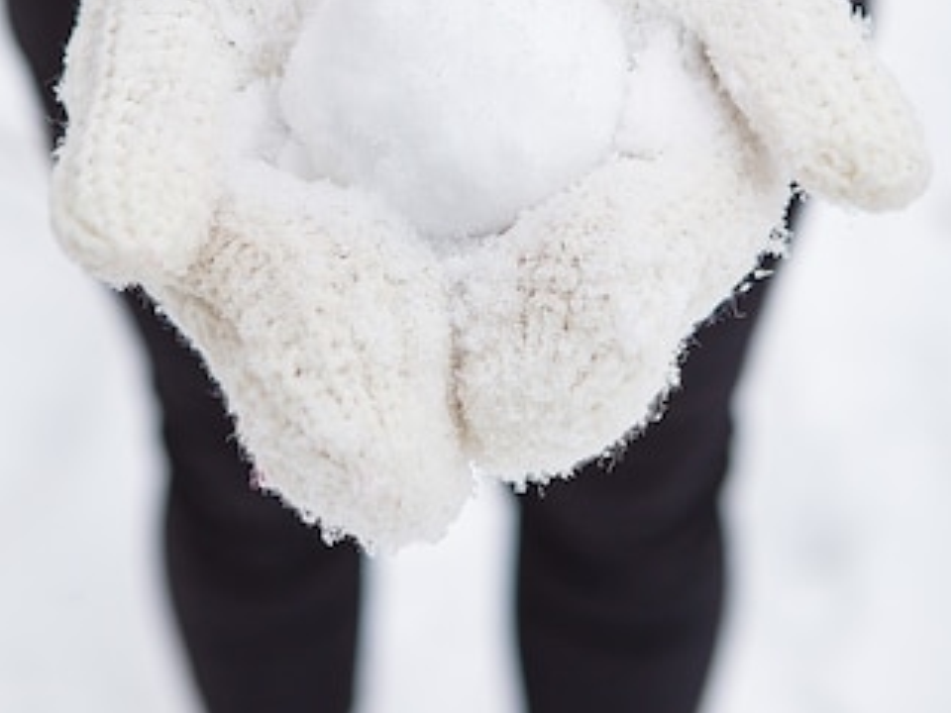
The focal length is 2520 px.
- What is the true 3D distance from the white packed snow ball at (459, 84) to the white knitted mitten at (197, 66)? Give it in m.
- Approx. 0.065 m
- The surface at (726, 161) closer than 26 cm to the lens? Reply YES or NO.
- NO
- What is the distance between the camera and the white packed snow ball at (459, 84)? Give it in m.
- Approx. 0.628 m
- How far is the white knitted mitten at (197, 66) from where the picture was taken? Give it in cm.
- Approx. 61.6 cm
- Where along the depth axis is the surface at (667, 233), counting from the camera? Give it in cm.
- Approx. 61.3 cm
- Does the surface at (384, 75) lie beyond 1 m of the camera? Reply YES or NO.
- NO
